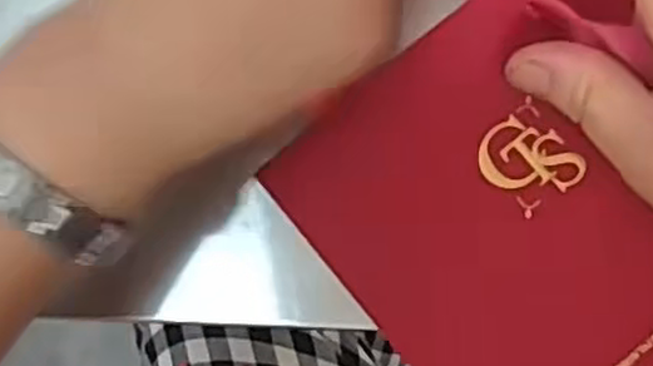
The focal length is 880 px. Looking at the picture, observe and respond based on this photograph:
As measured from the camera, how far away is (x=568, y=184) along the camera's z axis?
0.902ft

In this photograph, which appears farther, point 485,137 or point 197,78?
point 485,137

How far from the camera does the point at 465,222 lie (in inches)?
10.70

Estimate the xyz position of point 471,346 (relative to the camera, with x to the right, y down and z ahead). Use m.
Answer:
(0.044, 0.050, 0.266)

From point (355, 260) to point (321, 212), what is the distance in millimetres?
18

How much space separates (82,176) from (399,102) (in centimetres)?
10.0

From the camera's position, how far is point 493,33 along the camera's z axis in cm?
27.2

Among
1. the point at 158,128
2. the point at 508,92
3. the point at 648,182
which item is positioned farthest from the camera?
the point at 508,92

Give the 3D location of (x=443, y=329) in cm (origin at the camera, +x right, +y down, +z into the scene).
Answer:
(3.6, 4.4, 26.6)

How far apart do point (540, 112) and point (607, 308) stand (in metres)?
0.065

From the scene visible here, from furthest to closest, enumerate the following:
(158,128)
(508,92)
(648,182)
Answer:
1. (508,92)
2. (648,182)
3. (158,128)

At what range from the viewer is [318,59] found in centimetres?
23.1

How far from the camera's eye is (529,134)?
0.915 ft

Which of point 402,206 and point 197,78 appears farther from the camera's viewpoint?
point 402,206

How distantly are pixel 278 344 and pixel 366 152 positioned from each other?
0.247 metres

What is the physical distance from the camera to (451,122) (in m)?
0.273

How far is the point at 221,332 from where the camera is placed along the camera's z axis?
0.492 meters

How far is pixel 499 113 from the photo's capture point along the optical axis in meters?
0.278

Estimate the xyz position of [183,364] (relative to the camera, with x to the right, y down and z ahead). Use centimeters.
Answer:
(-7.9, 10.1, 49.5)

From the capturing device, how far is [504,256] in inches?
10.66

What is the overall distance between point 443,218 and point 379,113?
1.49 inches

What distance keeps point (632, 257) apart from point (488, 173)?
0.052 meters

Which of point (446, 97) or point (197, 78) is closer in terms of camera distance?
point (197, 78)
